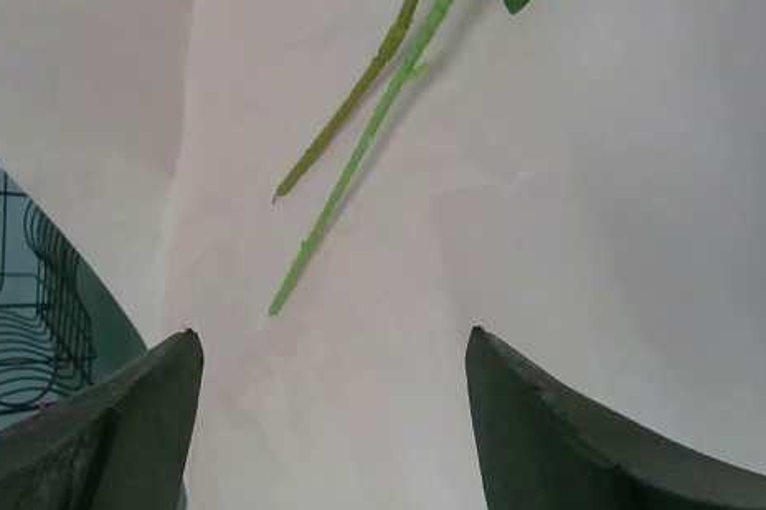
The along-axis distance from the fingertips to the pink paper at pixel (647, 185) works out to 6.9 cm.
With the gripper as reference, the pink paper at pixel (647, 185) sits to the right.
